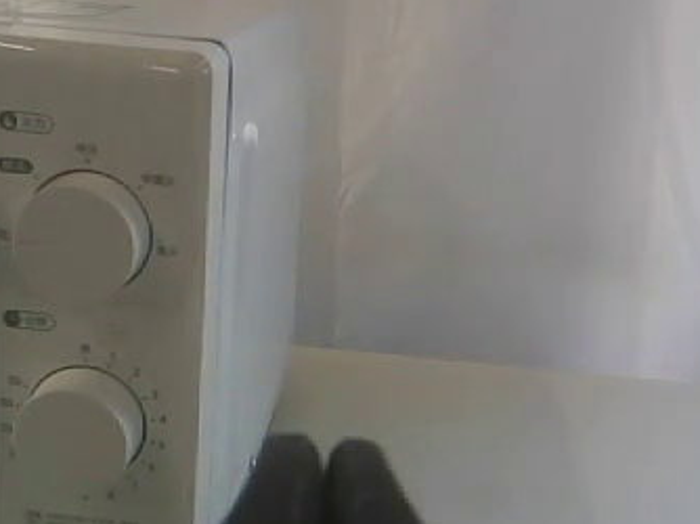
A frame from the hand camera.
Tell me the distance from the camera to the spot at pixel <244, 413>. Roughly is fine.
52 cm
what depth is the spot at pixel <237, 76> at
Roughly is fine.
39 cm
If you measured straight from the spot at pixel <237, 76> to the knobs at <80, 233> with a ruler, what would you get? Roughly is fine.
8 cm
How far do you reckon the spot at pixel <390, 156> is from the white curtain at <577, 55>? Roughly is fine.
16 cm
